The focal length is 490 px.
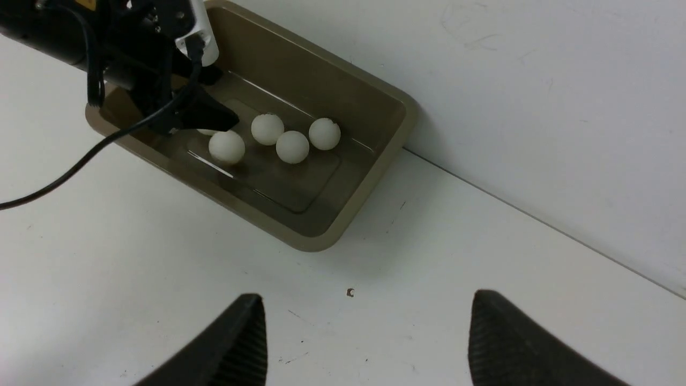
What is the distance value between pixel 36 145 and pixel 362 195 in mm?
405

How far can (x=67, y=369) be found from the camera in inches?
18.75

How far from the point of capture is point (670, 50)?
380 millimetres

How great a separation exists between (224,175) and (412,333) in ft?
0.952

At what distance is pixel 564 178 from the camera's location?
0.544 m

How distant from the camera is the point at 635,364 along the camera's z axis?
21.22 inches

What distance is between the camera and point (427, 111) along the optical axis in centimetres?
57.3

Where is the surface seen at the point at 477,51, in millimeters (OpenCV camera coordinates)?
(120, -146, 474)

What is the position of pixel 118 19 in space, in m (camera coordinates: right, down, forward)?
(-0.175, -0.136, 0.365)

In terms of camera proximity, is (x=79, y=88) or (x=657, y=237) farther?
(x=79, y=88)

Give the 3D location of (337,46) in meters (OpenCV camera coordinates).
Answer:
(-0.018, -0.182, 0.571)

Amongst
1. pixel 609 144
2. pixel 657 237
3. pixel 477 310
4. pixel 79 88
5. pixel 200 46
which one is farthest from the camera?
pixel 79 88

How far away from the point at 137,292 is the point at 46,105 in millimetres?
287

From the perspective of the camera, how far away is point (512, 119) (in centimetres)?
51.7

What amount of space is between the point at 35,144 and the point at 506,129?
0.552m

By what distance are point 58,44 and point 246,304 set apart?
31.1 cm

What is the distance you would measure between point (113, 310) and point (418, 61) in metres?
0.414

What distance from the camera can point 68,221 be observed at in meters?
0.547

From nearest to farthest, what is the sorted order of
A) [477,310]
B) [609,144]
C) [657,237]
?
1. [477,310]
2. [609,144]
3. [657,237]

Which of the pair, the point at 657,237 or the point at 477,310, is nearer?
the point at 477,310

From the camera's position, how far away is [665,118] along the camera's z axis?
428 millimetres

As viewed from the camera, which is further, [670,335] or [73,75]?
[73,75]

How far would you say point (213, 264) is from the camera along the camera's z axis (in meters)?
0.541
